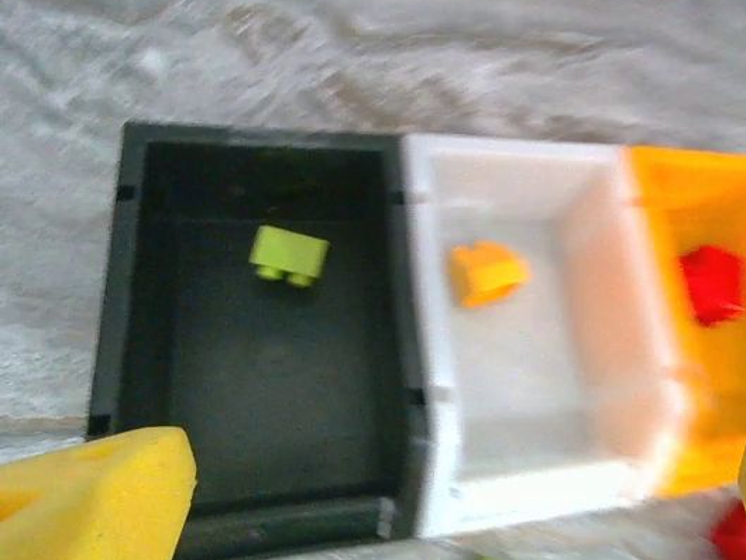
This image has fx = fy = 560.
What's the distance to the orange lego at 487,271 from the camera position in millimeters? 300 millimeters
How far must the end effector move forward until its tips are level with the lime lego at 289,254 in millimeters? 180 millimeters
Left/right offset of the orange lego at 487,271 with respect to the end effector in millimeters? Right 12 millimeters
